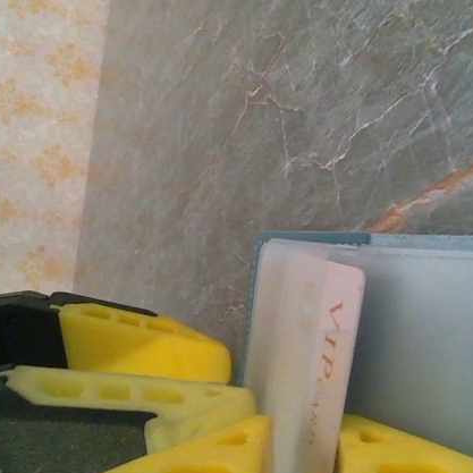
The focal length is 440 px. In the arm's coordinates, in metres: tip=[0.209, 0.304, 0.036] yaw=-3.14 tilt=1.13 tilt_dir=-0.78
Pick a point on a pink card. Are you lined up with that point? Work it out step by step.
Pink card: pixel (320, 341)
Going straight down, the gripper lands at: (386, 428)
Offset right in the picture ≈ 0.017 m, ignoring height (the point only appears left of the landing spot because of the viewpoint)
Offset up in the picture ≈ 0.019 m
Picture right, in the arm's axes = (cos(yaw), sin(yaw)) = (cos(-3.14), sin(-3.14)) = (-1.000, -0.002)
Picture up, in the arm's axes = (-sin(yaw), cos(yaw)) = (0.002, -1.000)
Move = offset right × picture right + offset up × picture up = 0.017 × (-1.000, -0.002) + 0.019 × (0.002, -1.000) = (-0.017, -0.019) m
Target = tip + move = (0.209, 0.304) + (-0.017, -0.019) = (0.192, 0.285) m
Length of the move = √((-0.017)² + (-0.019)²) = 0.025 m
Lined up (within 0.02 m)? 0.025 ≥ 0.02, so no
